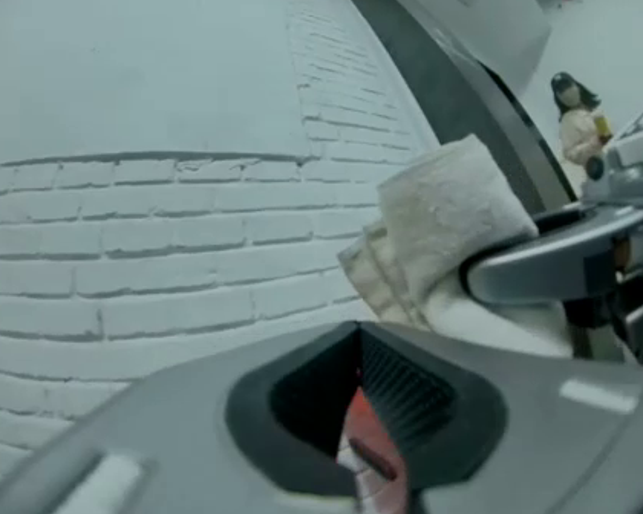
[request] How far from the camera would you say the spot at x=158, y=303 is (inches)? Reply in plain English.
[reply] Roughly 12.8 inches from the viewpoint.
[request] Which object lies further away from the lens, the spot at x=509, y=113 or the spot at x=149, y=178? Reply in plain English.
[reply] The spot at x=509, y=113 is farther.
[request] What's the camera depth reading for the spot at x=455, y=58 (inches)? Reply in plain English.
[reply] It's roughly 20.2 inches from the lens.
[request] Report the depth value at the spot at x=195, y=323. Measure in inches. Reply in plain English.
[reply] Approximately 13.4 inches.
